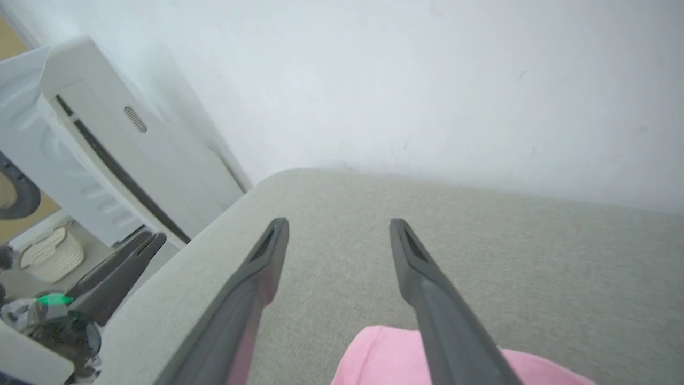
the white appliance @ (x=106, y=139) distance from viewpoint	72.5 cm
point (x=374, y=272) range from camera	28.2 cm
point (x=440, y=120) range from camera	49.3 cm
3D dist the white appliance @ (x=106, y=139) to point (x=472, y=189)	93.0 cm
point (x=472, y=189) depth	34.9 cm
